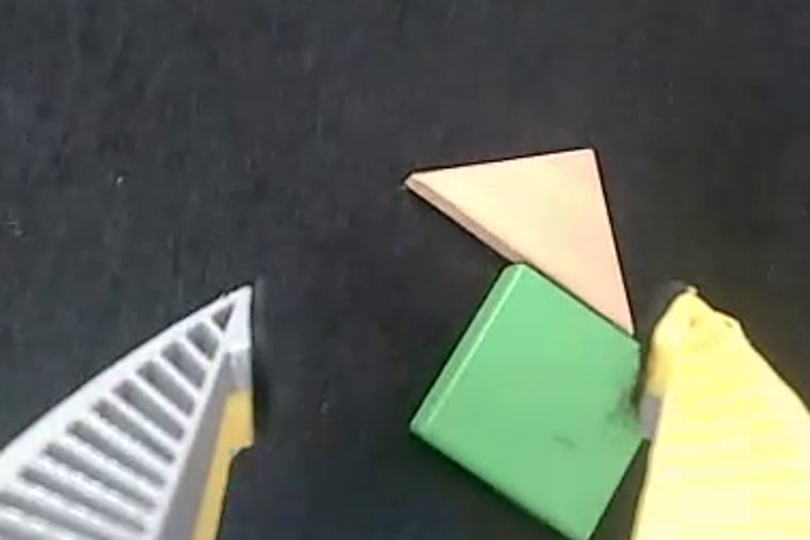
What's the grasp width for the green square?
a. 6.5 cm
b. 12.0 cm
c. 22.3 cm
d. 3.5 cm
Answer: d.
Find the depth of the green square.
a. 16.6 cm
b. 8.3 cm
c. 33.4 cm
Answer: a.
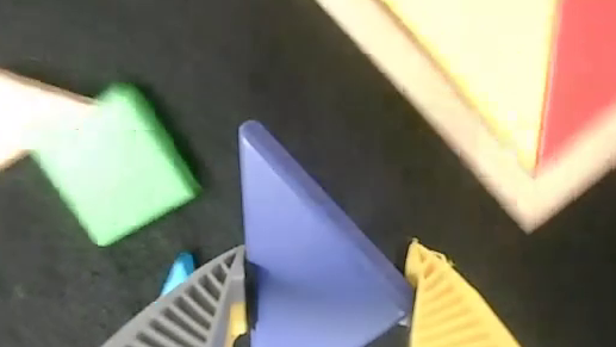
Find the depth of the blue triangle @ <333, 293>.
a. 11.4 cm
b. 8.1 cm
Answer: a.
